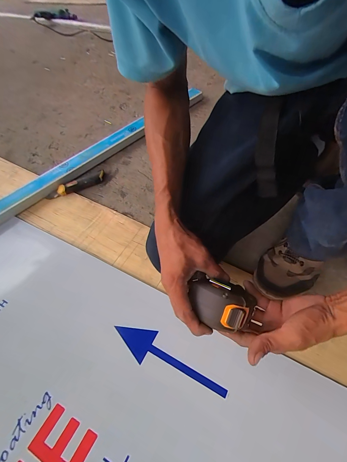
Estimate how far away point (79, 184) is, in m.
0.621
